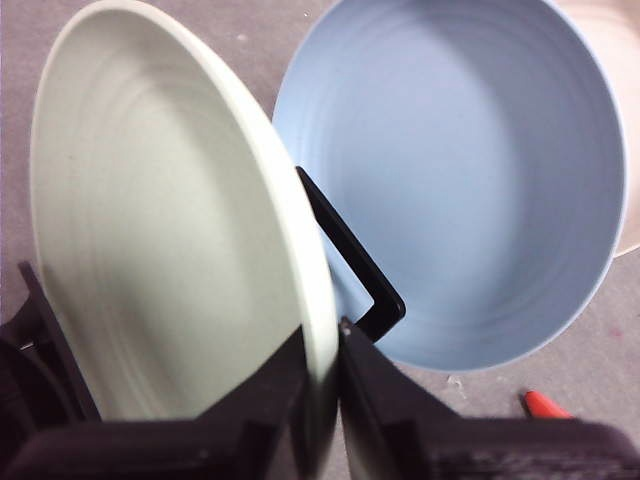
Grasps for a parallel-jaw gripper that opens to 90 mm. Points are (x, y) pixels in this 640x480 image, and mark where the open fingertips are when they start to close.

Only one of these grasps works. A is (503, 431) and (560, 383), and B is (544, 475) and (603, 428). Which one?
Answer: A

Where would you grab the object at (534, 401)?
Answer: [[522, 427], [544, 390]]

